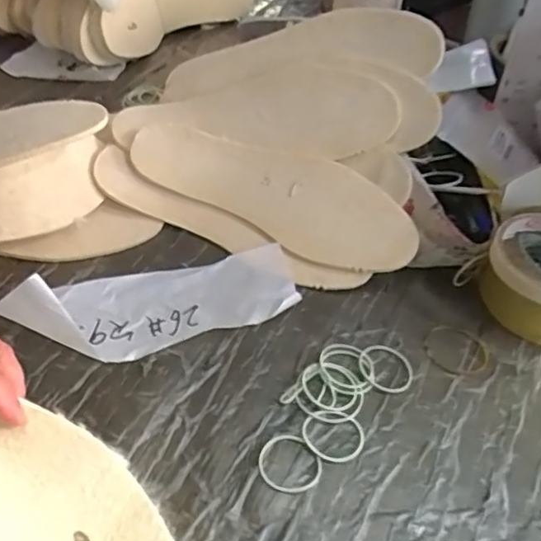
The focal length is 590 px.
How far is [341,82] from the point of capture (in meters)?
0.56

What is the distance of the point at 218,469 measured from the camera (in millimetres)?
402

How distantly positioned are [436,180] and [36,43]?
1.719 feet

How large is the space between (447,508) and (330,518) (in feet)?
0.25

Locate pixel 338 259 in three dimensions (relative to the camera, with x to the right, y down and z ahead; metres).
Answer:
(0.059, -0.010, 0.518)

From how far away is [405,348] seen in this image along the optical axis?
1.580ft

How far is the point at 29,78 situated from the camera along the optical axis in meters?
0.72

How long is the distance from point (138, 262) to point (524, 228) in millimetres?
327

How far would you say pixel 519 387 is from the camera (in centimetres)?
46.3

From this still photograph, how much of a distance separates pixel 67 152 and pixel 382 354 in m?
0.33

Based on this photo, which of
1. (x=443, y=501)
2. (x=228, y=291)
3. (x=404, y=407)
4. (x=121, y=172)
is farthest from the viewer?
(x=121, y=172)

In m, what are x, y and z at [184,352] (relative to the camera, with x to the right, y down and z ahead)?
(-0.068, 0.064, 0.462)

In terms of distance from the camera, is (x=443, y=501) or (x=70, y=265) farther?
(x=70, y=265)

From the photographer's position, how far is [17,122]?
47.5 centimetres

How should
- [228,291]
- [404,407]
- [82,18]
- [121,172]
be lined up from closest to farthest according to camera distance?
[404,407] → [228,291] → [121,172] → [82,18]

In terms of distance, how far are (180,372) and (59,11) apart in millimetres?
505

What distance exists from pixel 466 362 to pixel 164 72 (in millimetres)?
528

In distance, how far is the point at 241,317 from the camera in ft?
1.58

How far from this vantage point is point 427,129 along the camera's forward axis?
54.0 cm

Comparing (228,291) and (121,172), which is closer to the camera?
(228,291)

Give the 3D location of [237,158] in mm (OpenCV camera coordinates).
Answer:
(-32, -107, 560)

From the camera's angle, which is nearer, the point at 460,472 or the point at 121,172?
the point at 460,472

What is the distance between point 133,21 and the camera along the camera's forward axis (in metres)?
0.72
